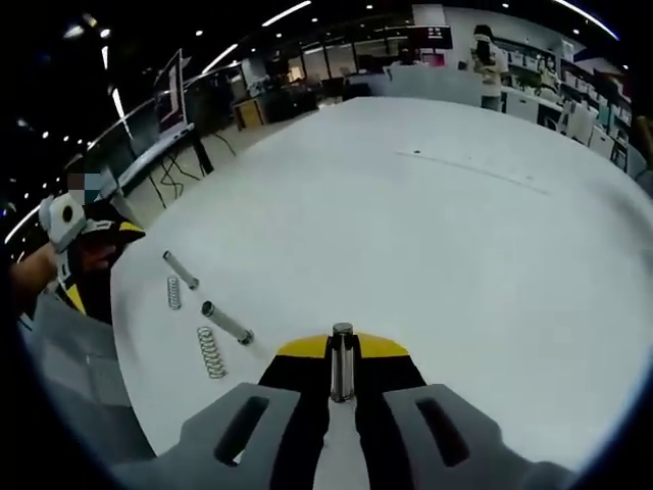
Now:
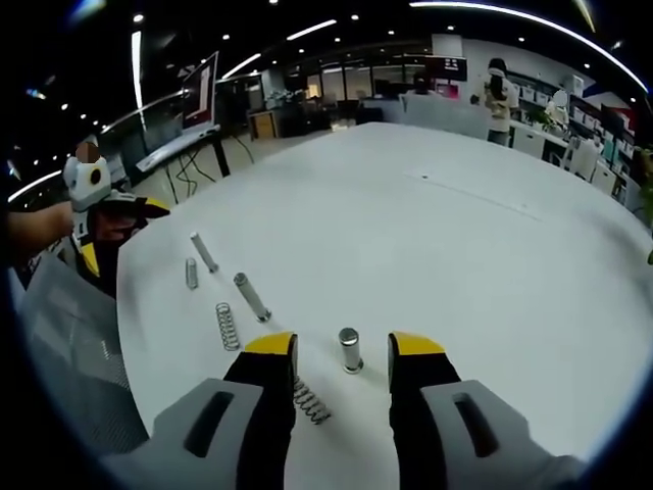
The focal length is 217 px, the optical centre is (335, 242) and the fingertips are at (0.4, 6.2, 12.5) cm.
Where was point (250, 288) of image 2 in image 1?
[222, 315]
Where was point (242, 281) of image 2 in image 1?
[210, 310]
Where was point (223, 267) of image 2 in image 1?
[204, 283]
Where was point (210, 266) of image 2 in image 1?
[190, 283]
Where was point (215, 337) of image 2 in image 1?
[200, 364]
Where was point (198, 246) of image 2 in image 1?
[174, 265]
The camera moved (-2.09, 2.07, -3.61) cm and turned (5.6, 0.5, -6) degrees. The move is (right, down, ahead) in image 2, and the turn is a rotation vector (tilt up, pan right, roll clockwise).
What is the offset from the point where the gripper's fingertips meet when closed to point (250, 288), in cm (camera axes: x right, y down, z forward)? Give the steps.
Same point in image 1: (222, 315)
Lens distortion: too large to triangulate
Estimated depth: about 16.8 cm
Right of the camera: about -7.0 cm
Down from the camera: about 3.8 cm
From the fingertips = (right, down, depth) - fingertips = (-7.0, 3.8, 16.8) - (0.4, 6.2, 12.5) = (-7.4, -2.4, 4.3) cm
Between the fingers? no
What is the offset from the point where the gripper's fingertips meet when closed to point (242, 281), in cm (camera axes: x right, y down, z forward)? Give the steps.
Same point in image 1: (210, 310)
Lens distortion: too large to triangulate
Estimated depth: about 16.0 cm
Right of the camera: about -7.4 cm
Down from the camera: about 3.1 cm
From the fingertips = (right, down, depth) - fingertips = (-7.4, 3.1, 16.0) - (0.4, 6.2, 12.5) = (-7.8, -3.1, 3.5) cm
Between the fingers? no
